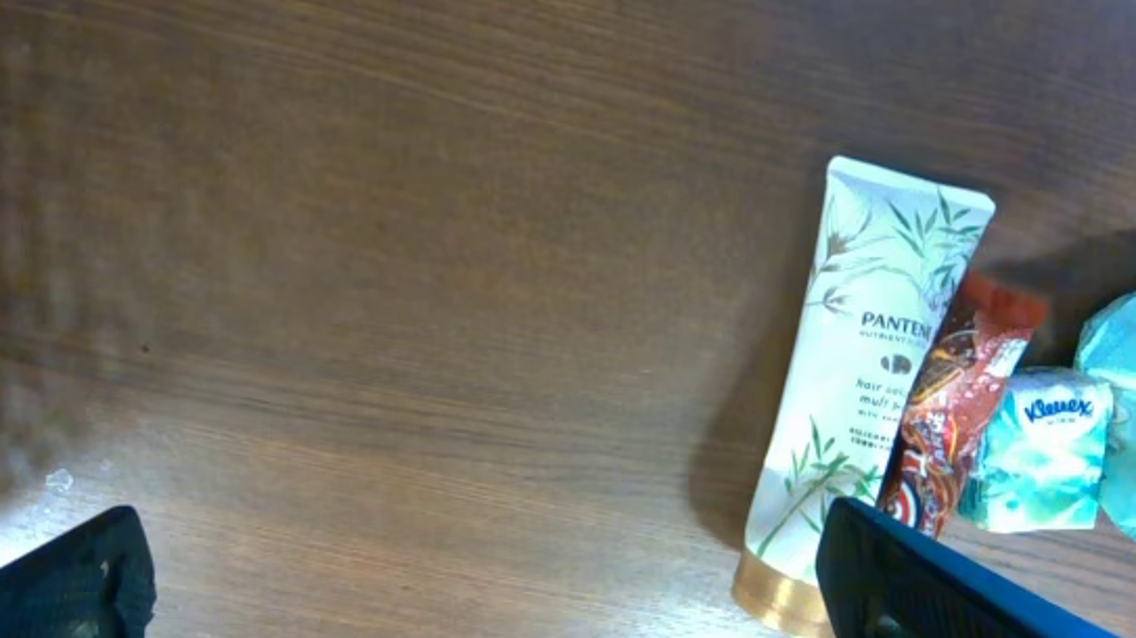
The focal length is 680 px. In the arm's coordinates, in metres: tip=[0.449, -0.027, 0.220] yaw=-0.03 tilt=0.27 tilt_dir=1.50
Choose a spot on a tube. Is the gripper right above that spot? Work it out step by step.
Tube: at (902, 224)
Spot straight below the gripper: (483, 280)
Offset right in the picture: about 0.183 m
Offset up in the picture: about 0.030 m
Picture right, in the arm's axes = (cos(yaw), sin(yaw)) = (cos(-0.03), sin(-0.03)) = (1.000, -0.030)
Picture up, in the arm's axes = (-sin(yaw), cos(yaw)) = (0.030, 1.000)
Move = offset right * picture right + offset up * picture up = 0.183 * (1.000, -0.030) + 0.030 * (0.030, 1.000) = (0.184, 0.025) m
Target = tip + move = (0.449, -0.027) + (0.184, 0.025) = (0.633, -0.002) m
Length of the move = sqrt(0.184^2 + 0.025^2) = 0.186 m
Lined up (within 0.02 m)? 0.186 >= 0.02, so no
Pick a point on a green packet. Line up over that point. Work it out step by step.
Green packet: at (1034, 486)
Spot straight below the gripper: (483, 280)
Offset right in the picture: about 0.257 m
Offset up in the picture: about -0.089 m
Picture right, in the arm's axes = (cos(yaw), sin(yaw)) = (cos(-0.03), sin(-0.03)) = (1.000, -0.030)
Picture up, in the arm's axes = (-sin(yaw), cos(yaw)) = (0.030, 1.000)
Move = offset right * picture right + offset up * picture up = 0.257 * (1.000, -0.030) + (-0.089) * (0.030, 1.000) = (0.254, -0.097) m
Target = tip + move = (0.449, -0.027) + (0.254, -0.097) = (0.703, -0.124) m
Length of the move = sqrt(0.254^2 + (-0.097)^2) = 0.272 m
Already lined up (within 0.02 m)? 0.272 >= 0.02, so no
